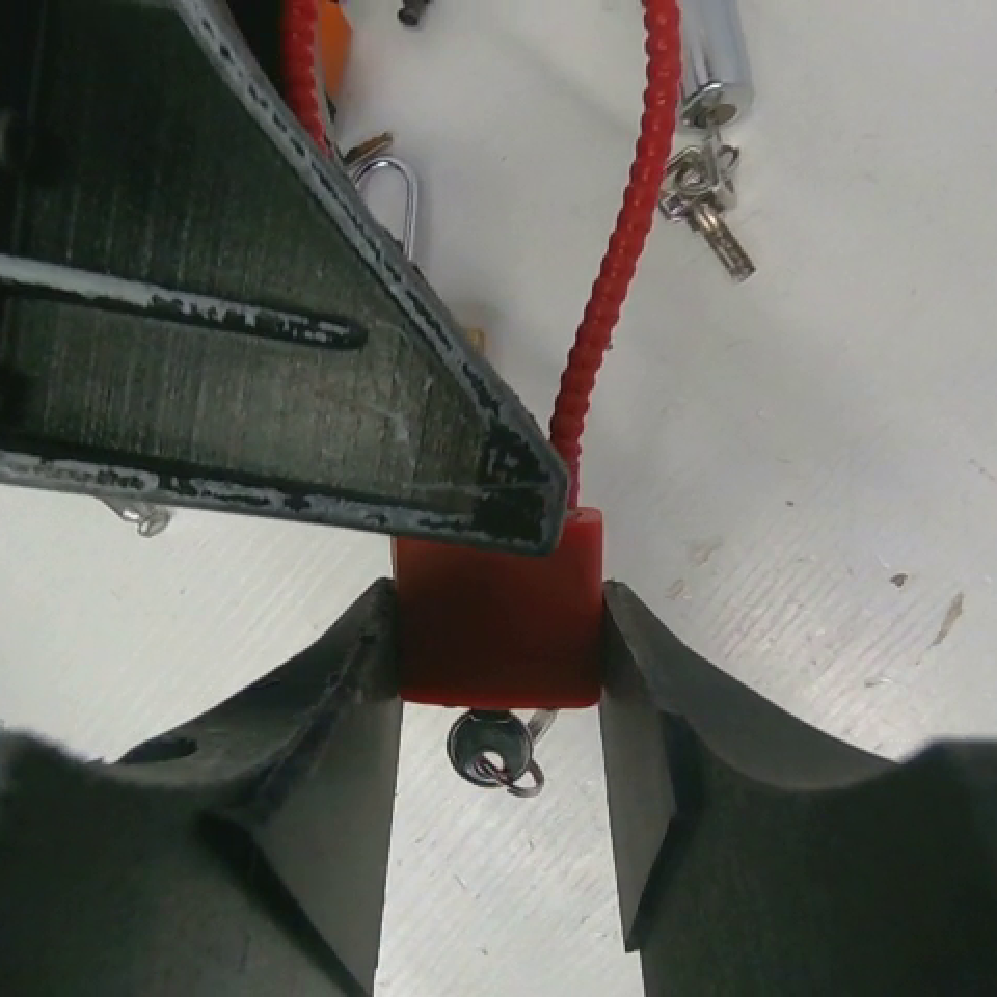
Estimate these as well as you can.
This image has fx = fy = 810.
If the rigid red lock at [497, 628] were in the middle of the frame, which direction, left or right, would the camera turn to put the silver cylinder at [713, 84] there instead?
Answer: right
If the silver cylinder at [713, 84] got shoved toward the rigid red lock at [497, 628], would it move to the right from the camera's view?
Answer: no
